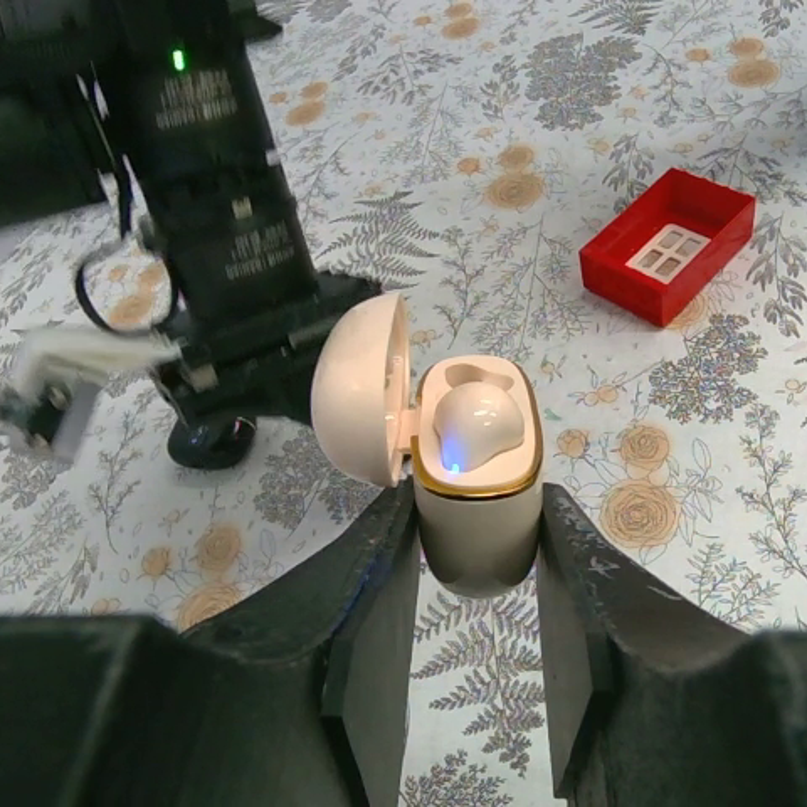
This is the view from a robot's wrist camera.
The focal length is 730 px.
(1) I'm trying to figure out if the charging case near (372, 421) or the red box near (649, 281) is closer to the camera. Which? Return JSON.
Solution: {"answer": "charging case"}
